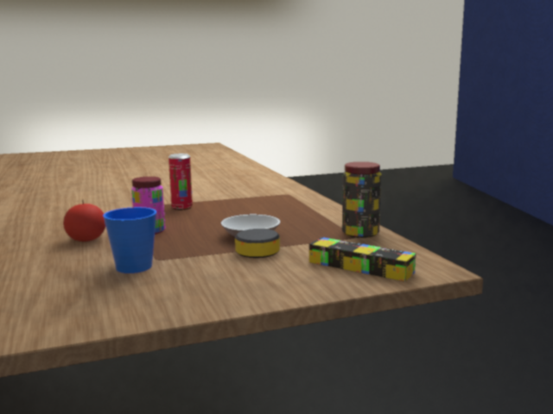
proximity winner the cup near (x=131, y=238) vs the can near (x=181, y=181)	the cup
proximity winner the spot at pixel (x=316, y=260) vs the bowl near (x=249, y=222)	the spot at pixel (x=316, y=260)
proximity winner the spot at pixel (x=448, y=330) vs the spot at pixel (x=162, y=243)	the spot at pixel (x=162, y=243)
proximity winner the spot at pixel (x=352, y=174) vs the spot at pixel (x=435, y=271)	the spot at pixel (x=435, y=271)
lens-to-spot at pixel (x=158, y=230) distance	121.3 cm
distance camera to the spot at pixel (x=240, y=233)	109.6 cm
